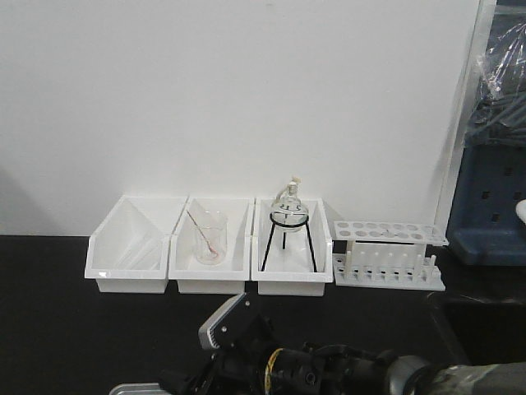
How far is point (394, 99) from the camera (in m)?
0.85
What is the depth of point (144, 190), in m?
0.95
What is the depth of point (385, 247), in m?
0.86
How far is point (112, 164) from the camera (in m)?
0.93
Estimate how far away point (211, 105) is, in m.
0.86
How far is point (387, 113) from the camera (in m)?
0.86
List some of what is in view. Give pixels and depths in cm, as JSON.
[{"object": "white test tube rack", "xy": [383, 254], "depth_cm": 86.5}, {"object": "small glass beaker in bin", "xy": [212, 226], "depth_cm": 96.5}, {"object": "blue perforated crate", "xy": [486, 227], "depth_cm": 92.9}, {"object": "black wire tripod stand", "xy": [306, 224], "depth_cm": 95.3}, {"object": "red stirring rod", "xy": [214, 251], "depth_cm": 92.1}, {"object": "clear plastic bag", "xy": [498, 118], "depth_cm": 76.2}]
